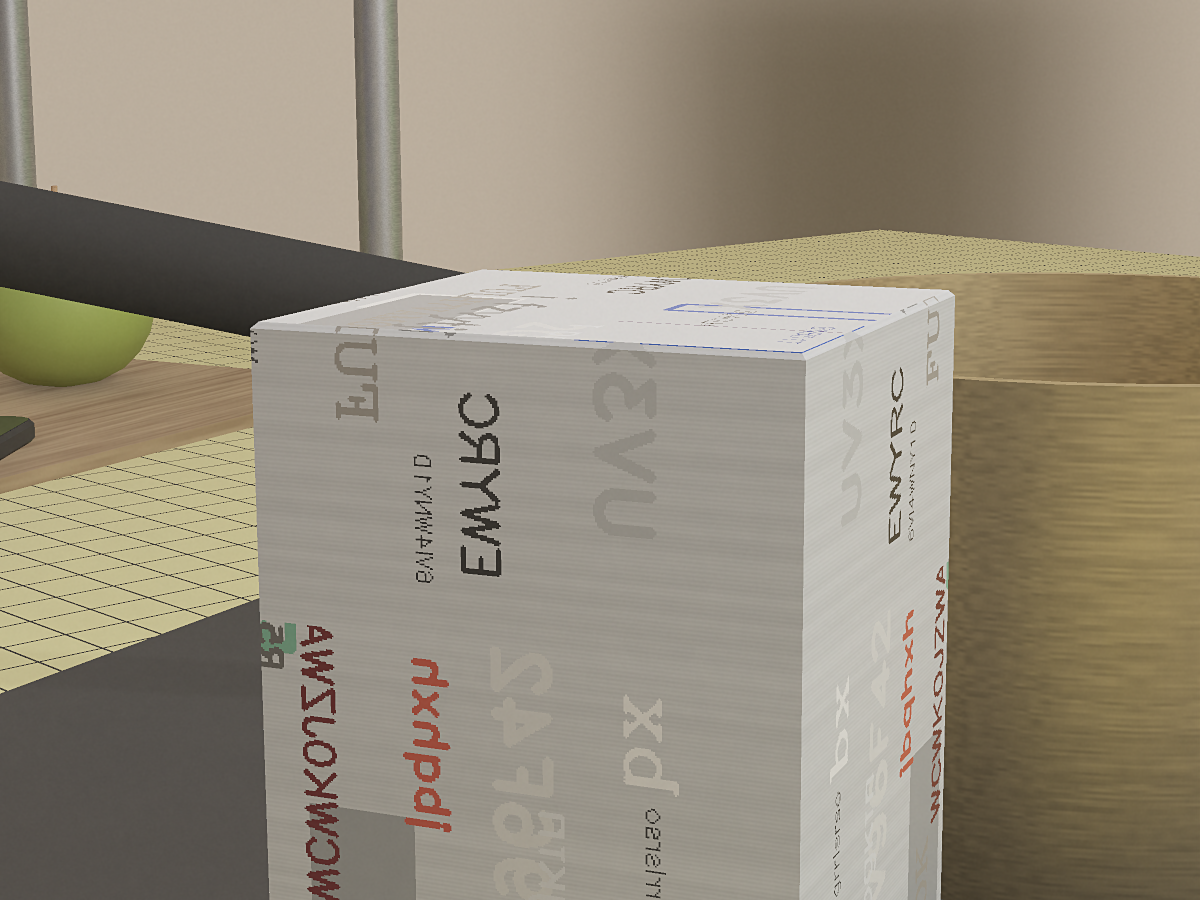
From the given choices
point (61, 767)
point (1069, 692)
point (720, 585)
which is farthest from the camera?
point (61, 767)

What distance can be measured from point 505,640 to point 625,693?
1.7cm

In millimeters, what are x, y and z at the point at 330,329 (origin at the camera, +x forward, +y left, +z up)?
(286, 33, 15)

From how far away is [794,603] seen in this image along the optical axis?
0.877 ft

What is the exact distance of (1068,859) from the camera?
15.88 inches

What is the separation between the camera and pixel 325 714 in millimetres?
296

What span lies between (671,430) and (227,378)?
0.724m

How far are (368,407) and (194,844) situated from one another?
18.4 cm

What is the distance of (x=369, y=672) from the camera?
29.2 centimetres

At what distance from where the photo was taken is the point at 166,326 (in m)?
1.175

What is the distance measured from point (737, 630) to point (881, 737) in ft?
0.133

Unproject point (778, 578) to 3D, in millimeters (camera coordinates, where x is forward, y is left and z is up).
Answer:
(267, -21, -15)

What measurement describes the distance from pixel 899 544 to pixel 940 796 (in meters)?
0.049

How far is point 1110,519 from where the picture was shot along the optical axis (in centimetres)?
38.9

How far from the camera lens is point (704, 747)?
275 millimetres

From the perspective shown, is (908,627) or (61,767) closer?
(908,627)

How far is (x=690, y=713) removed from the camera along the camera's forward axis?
275 mm

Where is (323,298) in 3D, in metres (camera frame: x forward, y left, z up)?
(0.472, 0.057, 0.031)

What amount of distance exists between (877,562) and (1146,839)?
0.437 feet

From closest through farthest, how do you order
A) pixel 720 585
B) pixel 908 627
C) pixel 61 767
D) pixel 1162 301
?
pixel 720 585 → pixel 908 627 → pixel 61 767 → pixel 1162 301

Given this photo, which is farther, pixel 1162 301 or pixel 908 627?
pixel 1162 301

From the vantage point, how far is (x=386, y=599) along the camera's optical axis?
289mm

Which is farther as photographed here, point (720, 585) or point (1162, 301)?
point (1162, 301)
